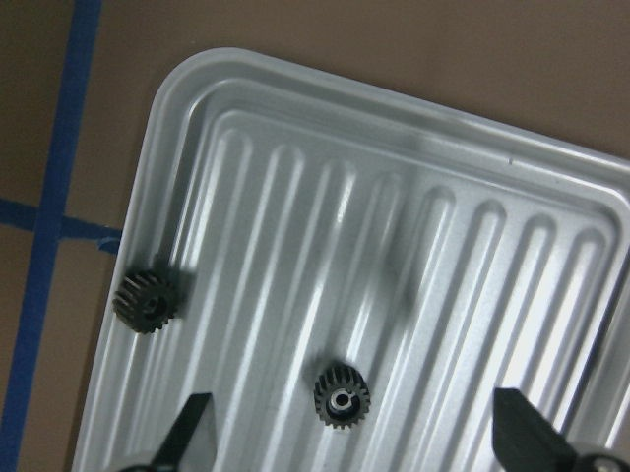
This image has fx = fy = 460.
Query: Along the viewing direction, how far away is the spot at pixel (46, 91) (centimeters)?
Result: 17.2
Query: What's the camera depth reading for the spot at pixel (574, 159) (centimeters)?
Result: 17.1
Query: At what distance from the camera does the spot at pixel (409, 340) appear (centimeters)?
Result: 18.2
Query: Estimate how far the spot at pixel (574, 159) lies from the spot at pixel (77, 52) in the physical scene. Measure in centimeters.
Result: 19.0
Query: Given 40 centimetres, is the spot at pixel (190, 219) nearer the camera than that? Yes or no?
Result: Yes
